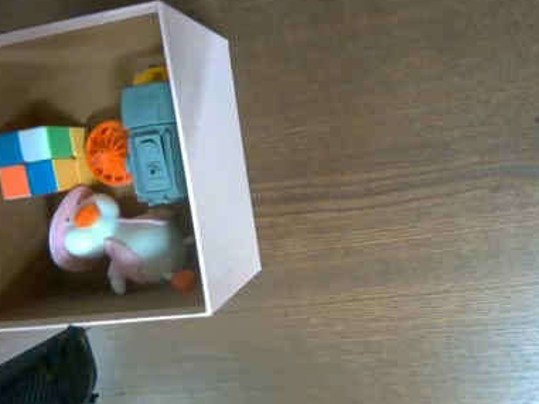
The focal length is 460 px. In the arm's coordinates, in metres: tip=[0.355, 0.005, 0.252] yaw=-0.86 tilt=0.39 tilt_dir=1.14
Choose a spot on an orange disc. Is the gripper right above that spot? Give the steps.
Orange disc: pixel (106, 143)
Spot straight below the gripper: (374, 208)
Error right in the picture ≈ -0.205 m
Error up in the picture ≈ 0.048 m
Picture right, in the arm's axes = (cos(yaw), sin(yaw)) = (cos(-0.86), sin(-0.86)) = (0.652, -0.758)
Picture up, in the arm's axes = (-sin(yaw), cos(yaw)) = (0.758, 0.652)
Move = error right · picture right + error up · picture up = -0.205 · (0.652, -0.758) + 0.048 · (0.758, 0.652) = (-0.097, 0.187) m
Goal = tip + move = (0.355, 0.005) + (-0.097, 0.187) = (0.258, 0.192) m
Length of the move = √((-0.097)² + 0.187²) = 0.211 m
Lined up (within 0.02 m)? 0.211 ≥ 0.02, so no
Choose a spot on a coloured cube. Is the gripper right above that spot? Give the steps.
Coloured cube: pixel (14, 181)
Spot straight below the gripper: (374, 208)
Error right in the picture ≈ -0.269 m
Error up in the picture ≈ 0.019 m
Picture right, in the arm's axes = (cos(yaw), sin(yaw)) = (cos(-0.86), sin(-0.86)) = (0.652, -0.758)
Picture up, in the arm's axes = (-sin(yaw), cos(yaw)) = (0.758, 0.652)
Move = error right · picture right + error up · picture up = -0.269 · (0.652, -0.758) + 0.019 · (0.758, 0.652) = (-0.161, 0.216) m
Goal = tip + move = (0.355, 0.005) + (-0.161, 0.216) = (0.194, 0.221) m
Length of the move = √((-0.161)² + 0.216²) = 0.269 m
Lined up (within 0.02 m)? 0.269 ≥ 0.02, so no
